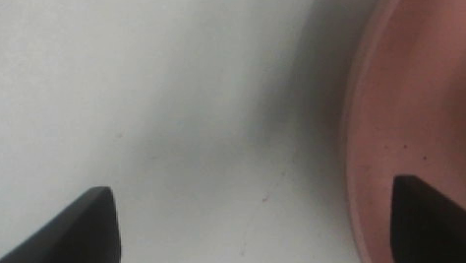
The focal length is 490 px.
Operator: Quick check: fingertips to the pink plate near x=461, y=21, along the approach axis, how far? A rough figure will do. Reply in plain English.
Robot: The pink plate: 7cm.
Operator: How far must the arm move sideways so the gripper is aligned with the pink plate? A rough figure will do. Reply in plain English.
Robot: Around 8cm right.
